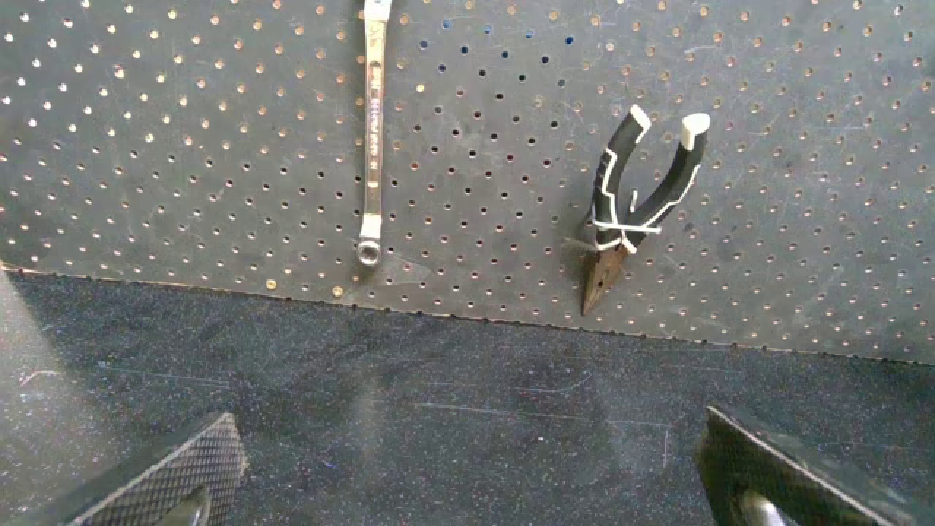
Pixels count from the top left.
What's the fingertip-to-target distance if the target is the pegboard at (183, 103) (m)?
0.32 meters
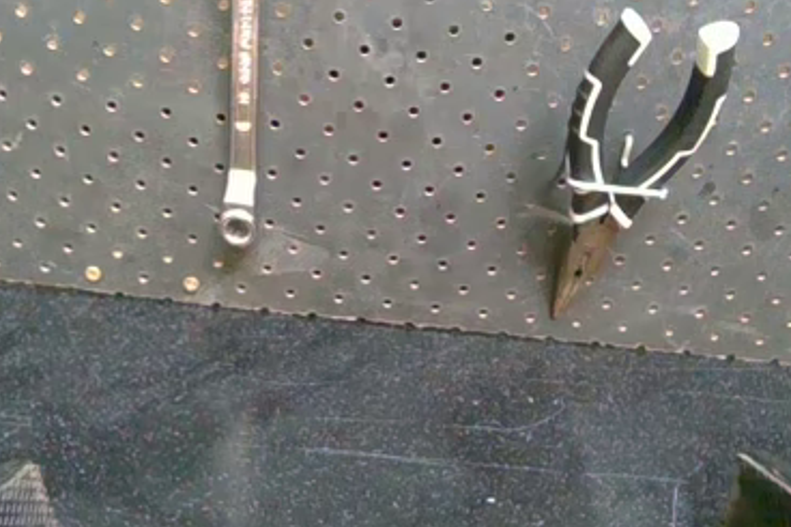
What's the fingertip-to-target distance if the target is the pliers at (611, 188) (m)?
0.25 meters
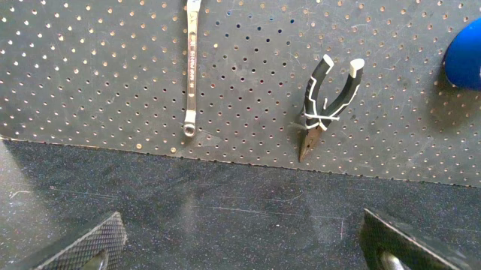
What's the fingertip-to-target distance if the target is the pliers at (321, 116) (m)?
0.25 meters
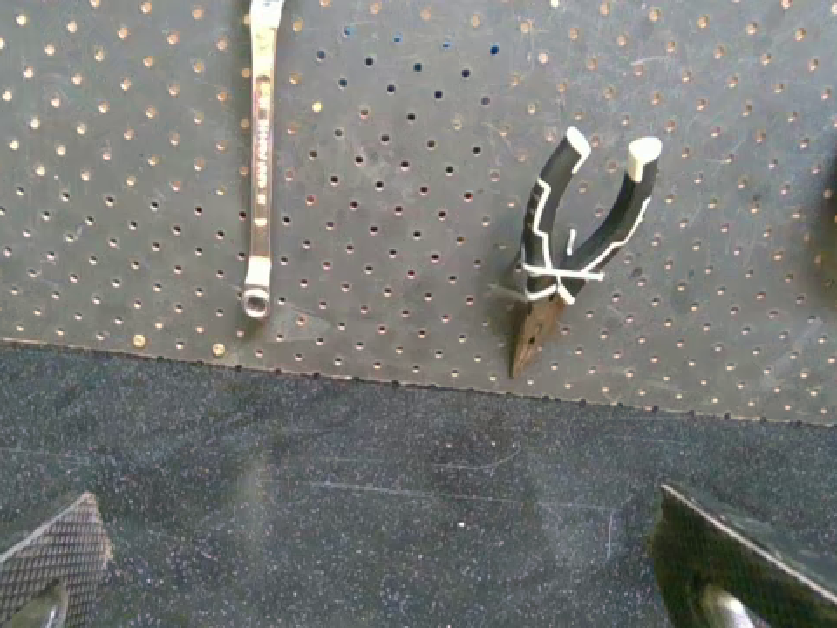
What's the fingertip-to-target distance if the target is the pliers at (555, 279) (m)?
0.25 meters
